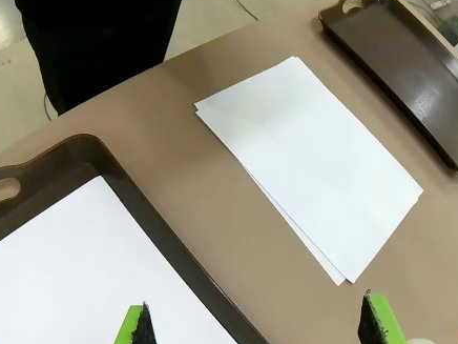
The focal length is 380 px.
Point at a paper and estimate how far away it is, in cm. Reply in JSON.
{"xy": [346, 191], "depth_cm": 50.2}
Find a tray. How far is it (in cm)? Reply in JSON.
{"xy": [388, 41], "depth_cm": 67.6}
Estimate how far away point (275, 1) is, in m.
2.053
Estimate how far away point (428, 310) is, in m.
0.465
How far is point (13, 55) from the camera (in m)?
1.454
